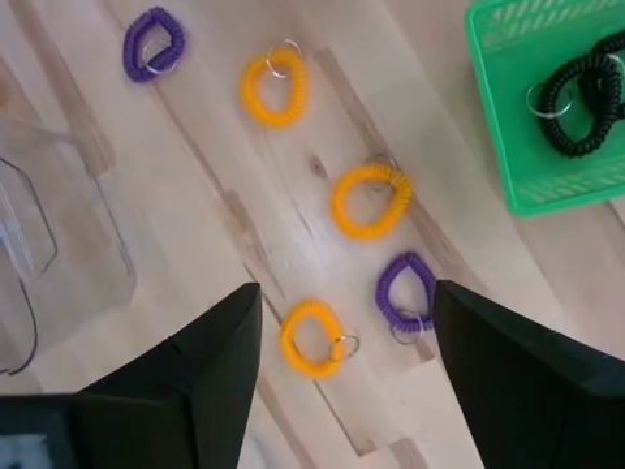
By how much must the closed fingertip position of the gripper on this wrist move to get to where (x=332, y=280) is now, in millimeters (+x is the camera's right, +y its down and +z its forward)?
(3, 15, 194)

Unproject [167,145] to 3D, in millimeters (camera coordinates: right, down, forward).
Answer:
(-108, -66, 316)

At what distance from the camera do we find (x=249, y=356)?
8.9cm

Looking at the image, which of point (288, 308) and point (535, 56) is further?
point (288, 308)

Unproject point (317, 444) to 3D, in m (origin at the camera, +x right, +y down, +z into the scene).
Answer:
(0.003, 0.160, 0.322)

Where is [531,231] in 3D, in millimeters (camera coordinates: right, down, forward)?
(142, -2, 272)

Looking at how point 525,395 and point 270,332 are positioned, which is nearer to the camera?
point 525,395

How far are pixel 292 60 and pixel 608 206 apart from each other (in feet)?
0.737

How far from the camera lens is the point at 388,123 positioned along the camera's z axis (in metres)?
0.282

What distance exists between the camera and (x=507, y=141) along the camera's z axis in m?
0.265

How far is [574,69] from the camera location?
0.240 meters

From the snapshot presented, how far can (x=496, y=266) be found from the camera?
279mm

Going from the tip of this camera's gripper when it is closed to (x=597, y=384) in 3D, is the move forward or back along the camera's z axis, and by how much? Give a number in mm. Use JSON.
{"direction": "back", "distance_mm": 51}

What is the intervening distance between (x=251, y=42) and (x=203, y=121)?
0.065 meters

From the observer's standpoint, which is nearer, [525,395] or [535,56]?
[525,395]

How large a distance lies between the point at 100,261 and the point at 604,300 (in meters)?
0.365

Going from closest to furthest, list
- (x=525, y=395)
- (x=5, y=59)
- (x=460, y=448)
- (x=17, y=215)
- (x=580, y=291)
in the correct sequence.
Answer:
(x=525, y=395)
(x=17, y=215)
(x=580, y=291)
(x=460, y=448)
(x=5, y=59)

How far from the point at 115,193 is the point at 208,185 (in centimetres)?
7.9

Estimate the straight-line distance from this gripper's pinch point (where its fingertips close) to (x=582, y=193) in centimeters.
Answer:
17.2

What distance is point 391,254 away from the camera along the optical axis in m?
0.293

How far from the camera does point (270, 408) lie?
12.82 inches

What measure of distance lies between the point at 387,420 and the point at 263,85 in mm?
255

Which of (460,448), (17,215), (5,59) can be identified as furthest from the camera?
(5,59)

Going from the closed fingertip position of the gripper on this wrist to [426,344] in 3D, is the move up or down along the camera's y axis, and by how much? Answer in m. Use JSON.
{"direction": "down", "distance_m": 0.059}

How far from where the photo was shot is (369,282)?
298 millimetres

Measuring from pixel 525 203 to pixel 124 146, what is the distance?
0.280m

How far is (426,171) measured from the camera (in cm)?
28.1
